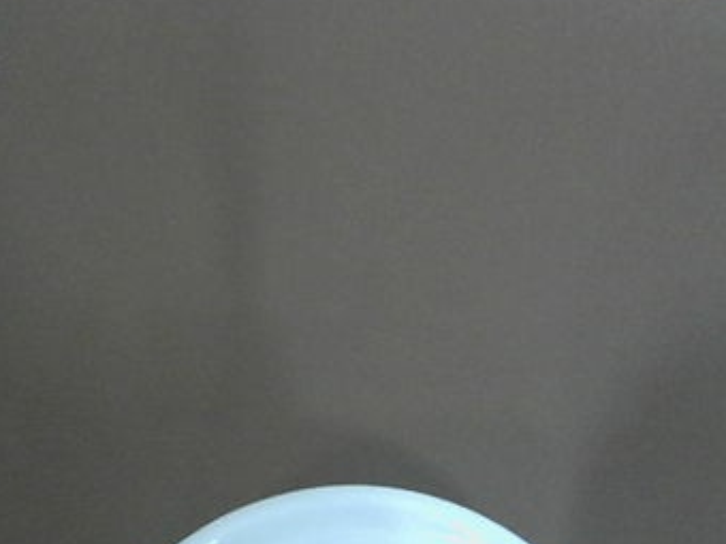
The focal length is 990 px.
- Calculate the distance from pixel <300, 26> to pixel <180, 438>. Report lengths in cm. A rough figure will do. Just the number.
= 9
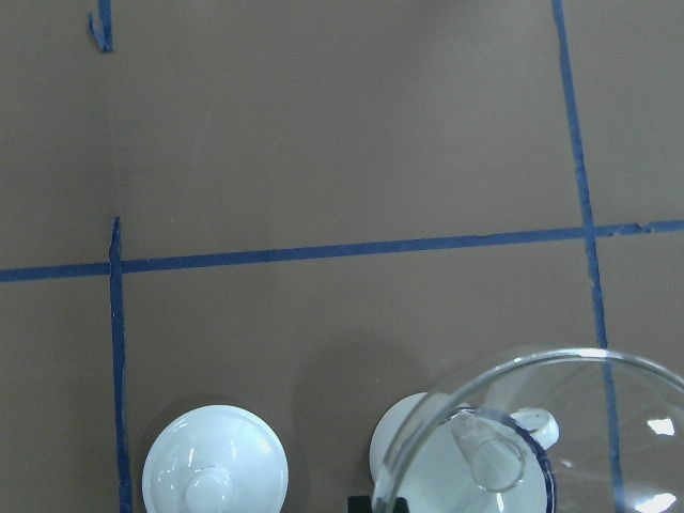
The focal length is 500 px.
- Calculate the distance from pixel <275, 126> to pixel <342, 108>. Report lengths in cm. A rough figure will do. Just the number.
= 6
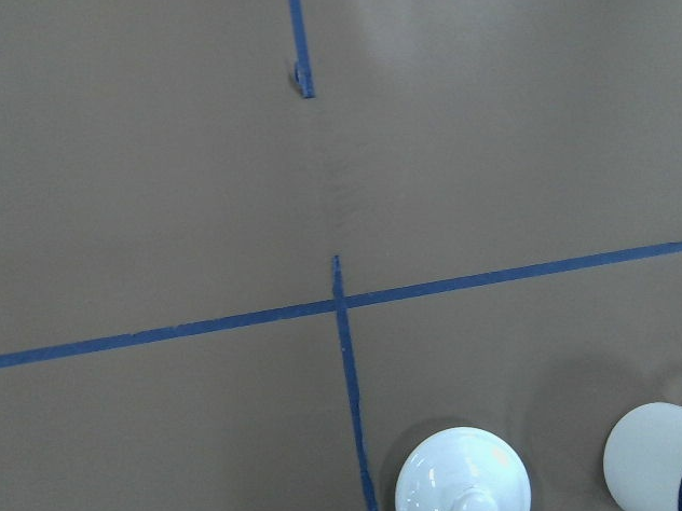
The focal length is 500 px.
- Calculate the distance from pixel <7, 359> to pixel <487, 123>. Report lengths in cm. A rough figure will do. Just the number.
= 44
